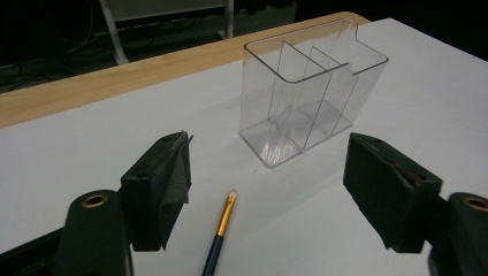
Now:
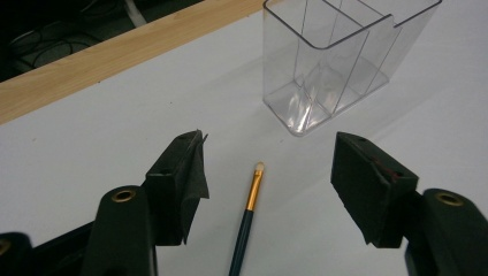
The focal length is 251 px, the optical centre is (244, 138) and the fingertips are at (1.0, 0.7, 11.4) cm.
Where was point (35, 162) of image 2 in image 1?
out of view
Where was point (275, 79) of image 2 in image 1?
[251, 117]
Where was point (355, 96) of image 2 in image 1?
[322, 135]
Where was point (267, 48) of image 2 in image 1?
[245, 90]
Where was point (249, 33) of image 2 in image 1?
[230, 77]
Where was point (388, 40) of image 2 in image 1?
[348, 86]
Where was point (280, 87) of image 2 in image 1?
[255, 124]
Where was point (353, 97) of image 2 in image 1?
[321, 136]
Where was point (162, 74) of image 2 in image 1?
[145, 104]
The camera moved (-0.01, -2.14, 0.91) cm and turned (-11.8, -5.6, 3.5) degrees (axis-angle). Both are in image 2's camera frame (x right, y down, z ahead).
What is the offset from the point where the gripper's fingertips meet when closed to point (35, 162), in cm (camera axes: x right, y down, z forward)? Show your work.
In image 1: out of view, so can't triangulate
Depth by eye ≈ 23.0 cm
Right of the camera ≈ -19.4 cm
Down from the camera ≈ 2.3 cm
From the fingertips = (right, down, depth) - fingertips = (-19.4, 2.3, 23.0) - (1.0, 0.7, 11.4) = (-20.4, 1.6, 11.6) cm
If I closed now, would that point be between the fingertips? no
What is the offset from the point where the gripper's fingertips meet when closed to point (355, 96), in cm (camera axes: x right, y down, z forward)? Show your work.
In image 1: (322, 135)
Lens distortion: small
With the camera's turn undone = (322, 135) rotated by (11.8, 5.6, -3.5) degrees = (350, 75)
Disparity in y = 75 - 96 = -21 px
Pixels from centre = 75 - 138 = -63 px
Depth = (focal length × move down - pixels from centre × move ahead) / disparity = (251 × (-2.14) - (-63) × 0.91) / (-21) = (-537.14 - (-57.33)) / (-21) = -479.81 / (-21) = 22.8 cm
Right of the camera = (x - centre x) × depth / focal length = (355 - 244) × 22.8 / 251 = 10.1 cm
Down from the camera = (y - centre y) × depth / focal length = (96 - 138) × 22.8 / 251 = -3.8 cm
From the fingertips = (right, down, depth) - fingertips = (10.1, -3.8, 22.8) - (1.0, 0.7, 11.4) = (9.1, -4.5, 11.4) cm
If I closed now, would that point be between the fingertips? no
